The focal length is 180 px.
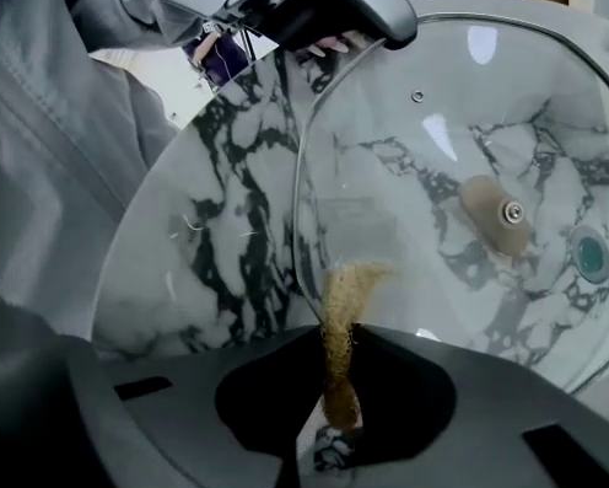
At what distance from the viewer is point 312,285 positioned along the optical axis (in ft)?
0.53

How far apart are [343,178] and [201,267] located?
0.20 m

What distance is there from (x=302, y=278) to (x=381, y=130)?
22.8 centimetres

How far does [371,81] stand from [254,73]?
0.14 meters

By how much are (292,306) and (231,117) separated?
0.429 ft

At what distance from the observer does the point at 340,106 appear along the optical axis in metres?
0.20

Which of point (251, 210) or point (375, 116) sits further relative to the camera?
point (375, 116)

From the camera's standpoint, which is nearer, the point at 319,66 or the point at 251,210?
the point at 251,210

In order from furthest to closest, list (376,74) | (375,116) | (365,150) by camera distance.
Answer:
(365,150) → (375,116) → (376,74)

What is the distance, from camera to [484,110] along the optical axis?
136mm

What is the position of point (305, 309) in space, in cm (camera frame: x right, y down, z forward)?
(0.0, 5.3, 14.8)

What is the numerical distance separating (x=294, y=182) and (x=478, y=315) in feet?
0.61

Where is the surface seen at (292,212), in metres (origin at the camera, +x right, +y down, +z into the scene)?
(-0.009, -0.025, 0.145)

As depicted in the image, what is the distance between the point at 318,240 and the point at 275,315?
0.275 ft

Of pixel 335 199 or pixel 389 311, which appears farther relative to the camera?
pixel 335 199

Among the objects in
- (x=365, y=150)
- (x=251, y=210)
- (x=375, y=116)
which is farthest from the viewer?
(x=365, y=150)

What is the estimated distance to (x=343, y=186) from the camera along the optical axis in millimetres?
226

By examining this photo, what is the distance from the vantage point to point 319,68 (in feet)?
0.53

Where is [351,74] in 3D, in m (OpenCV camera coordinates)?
(0.046, -0.196, 0.161)

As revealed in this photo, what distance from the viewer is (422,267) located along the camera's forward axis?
0.468 ft

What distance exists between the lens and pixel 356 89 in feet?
0.58

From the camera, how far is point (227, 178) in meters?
0.10

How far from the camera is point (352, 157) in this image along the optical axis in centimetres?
24.1
